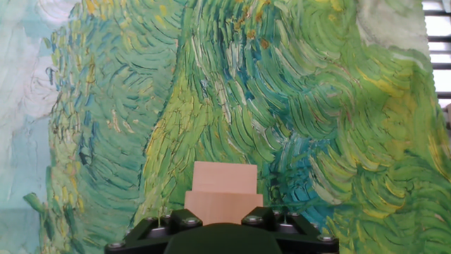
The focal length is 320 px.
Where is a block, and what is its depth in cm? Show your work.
Pixel: (218, 177)
Opposite edges: (193, 176), (257, 179)
Size in the image = √((257 - 193)² + (179 - 176)²) = 64 px
Real size ≈ 6.0 cm
Depth = focal length · real size / size in the image = 320 · 6.0 / 64 = 30.0 cm
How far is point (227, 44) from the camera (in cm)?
40.0
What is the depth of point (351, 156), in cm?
37.3
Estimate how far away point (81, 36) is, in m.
0.391
